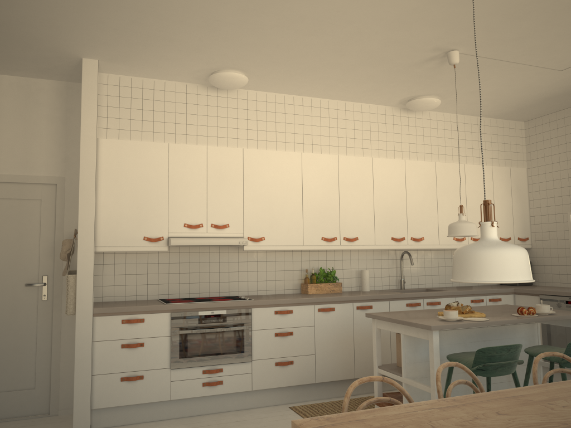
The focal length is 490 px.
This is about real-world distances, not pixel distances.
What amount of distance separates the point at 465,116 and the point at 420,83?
1333 mm

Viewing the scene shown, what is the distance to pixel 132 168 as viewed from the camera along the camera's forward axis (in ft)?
14.0

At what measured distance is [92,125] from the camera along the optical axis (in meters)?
3.91

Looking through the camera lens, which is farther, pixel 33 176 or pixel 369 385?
pixel 369 385

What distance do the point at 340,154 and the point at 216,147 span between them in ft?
4.24

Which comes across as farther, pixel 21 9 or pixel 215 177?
pixel 215 177

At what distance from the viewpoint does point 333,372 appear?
452cm

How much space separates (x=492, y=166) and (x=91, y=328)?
4.58 m

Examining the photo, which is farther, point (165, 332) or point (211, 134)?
point (211, 134)

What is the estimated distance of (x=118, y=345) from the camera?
12.7 ft

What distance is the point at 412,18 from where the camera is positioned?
11.0ft

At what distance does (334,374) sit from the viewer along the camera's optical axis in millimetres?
4524

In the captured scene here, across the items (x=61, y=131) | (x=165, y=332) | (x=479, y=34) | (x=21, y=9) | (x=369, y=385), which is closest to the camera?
(x=21, y=9)

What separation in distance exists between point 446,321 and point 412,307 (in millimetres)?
1653

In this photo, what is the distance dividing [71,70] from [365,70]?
2505 mm

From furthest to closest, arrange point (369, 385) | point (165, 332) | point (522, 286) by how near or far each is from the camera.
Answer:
point (522, 286)
point (369, 385)
point (165, 332)

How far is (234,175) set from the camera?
4.59 m

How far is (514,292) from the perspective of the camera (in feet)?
17.6

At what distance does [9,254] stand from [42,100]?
137 centimetres

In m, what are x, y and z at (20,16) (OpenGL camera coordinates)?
(-1.74, 1.27, -3.24)

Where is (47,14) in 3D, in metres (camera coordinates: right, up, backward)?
(-1.56, 1.28, -3.23)

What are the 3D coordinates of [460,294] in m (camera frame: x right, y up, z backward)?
(1.80, -0.87, -5.09)

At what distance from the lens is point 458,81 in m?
4.58
